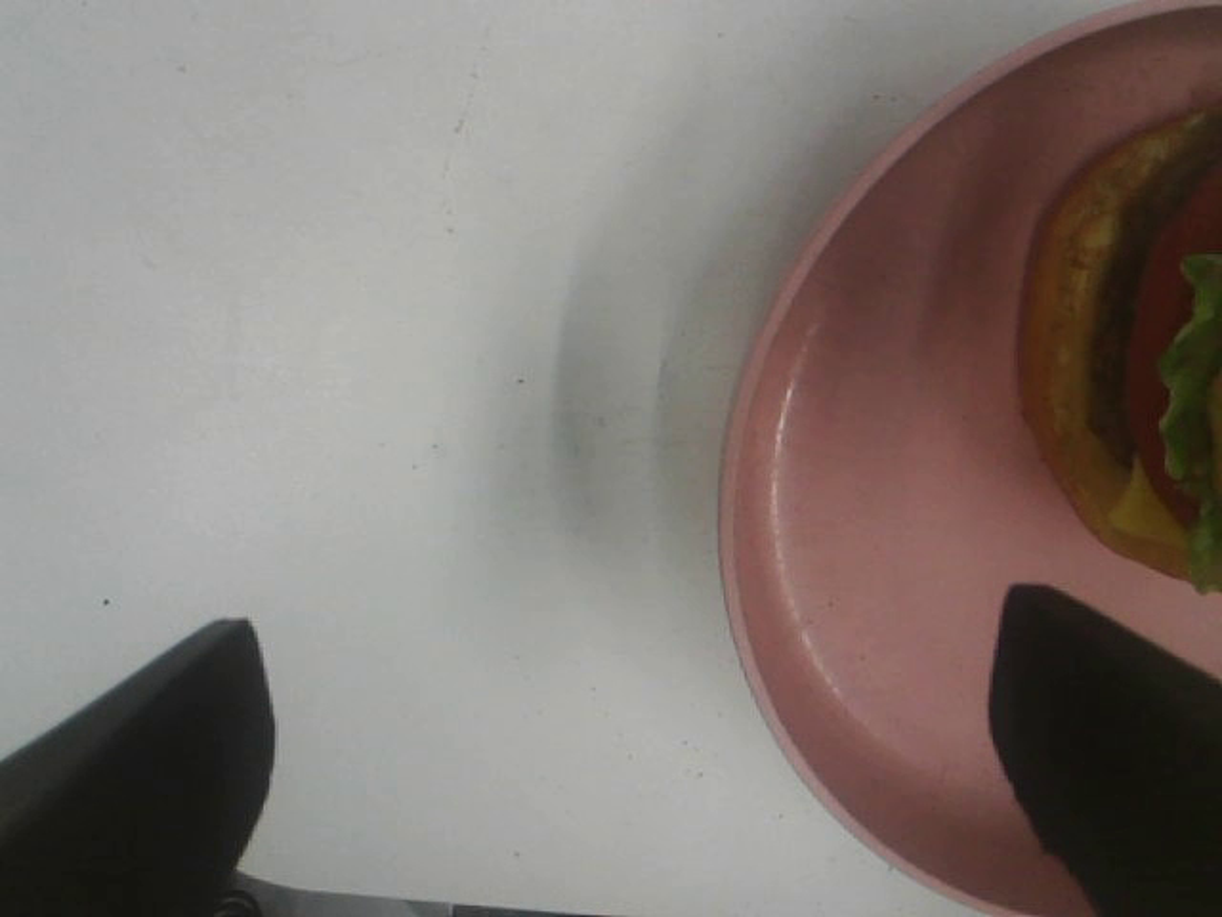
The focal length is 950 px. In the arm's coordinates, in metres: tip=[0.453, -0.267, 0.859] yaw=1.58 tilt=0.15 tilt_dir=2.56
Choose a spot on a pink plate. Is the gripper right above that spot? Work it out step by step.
Pink plate: pixel (888, 495)
Where the gripper would land: (563, 449)
Offset right in the image ≈ 0.079 m
Offset up in the image ≈ -0.013 m
Image right, in the arm's axes = (cos(yaw), sin(yaw)) = (cos(1.58), sin(1.58)) = (-0.009, 1.000)
Image up, in the arm's axes = (-sin(yaw), cos(yaw)) = (-1.000, -0.009)
Move = offset right × image right + offset up × image up = 0.079 × (-0.009, 1.000) + (-0.013) × (-1.000, -0.009) = (0.012, 0.079) m
Target = tip + move = (0.453, -0.267) + (0.012, 0.079) = (0.465, -0.188) m
Distance to move = √(0.012² + 0.079²) = 0.080 m
Lined up (within 0.02 m)? 0.080 ≥ 0.02, so no
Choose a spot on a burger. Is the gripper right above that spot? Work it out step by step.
Burger: pixel (1121, 297)
Where the gripper would land: (563, 449)
Offset right in the image ≈ 0.108 m
Offset up in the image ≈ 0.039 m
Image right, in the arm's axes = (cos(yaw), sin(yaw)) = (cos(1.58), sin(1.58)) = (-0.009, 1.000)
Image up, in the arm's axes = (-sin(yaw), cos(yaw)) = (-1.000, -0.009)
Move = offset right × image right + offset up × image up = 0.108 × (-0.009, 1.000) + 0.039 × (-1.000, -0.009) = (-0.040, 0.108) m
Target = tip + move = (0.453, -0.267) + (-0.040, 0.108) = (0.413, -0.159) m
Distance to move = √((-0.040)² + 0.108²) = 0.115 m
Lined up (within 0.02 m)? 0.115 ≥ 0.02, so no
